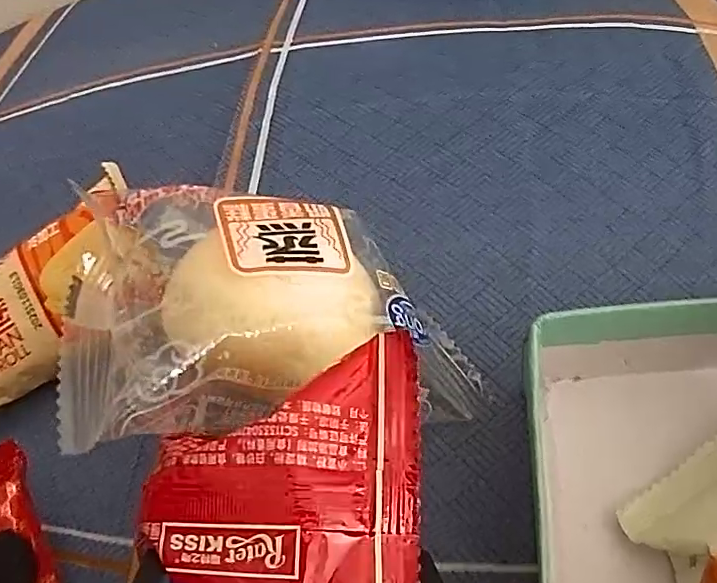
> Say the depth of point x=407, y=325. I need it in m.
Around 0.130 m.
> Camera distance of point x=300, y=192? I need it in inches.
Around 8.6 in.
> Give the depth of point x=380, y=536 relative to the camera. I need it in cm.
Around 10.0 cm.
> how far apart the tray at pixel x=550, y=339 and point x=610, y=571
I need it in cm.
Around 5.8 cm.
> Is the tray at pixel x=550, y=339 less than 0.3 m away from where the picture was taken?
Yes.
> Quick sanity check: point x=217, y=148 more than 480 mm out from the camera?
No.
